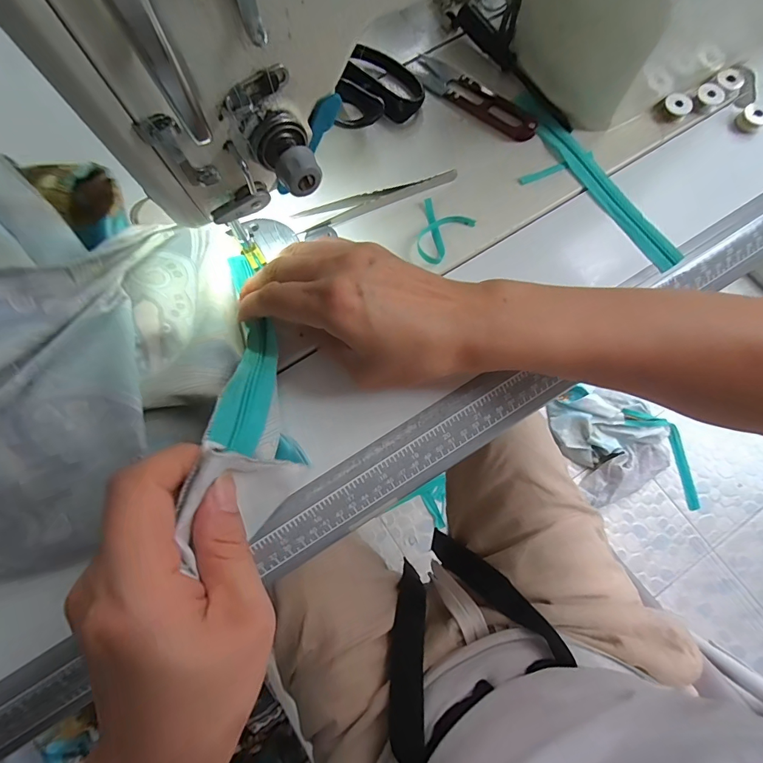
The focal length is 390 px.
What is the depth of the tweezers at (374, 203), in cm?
29.8
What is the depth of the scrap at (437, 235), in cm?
29.0
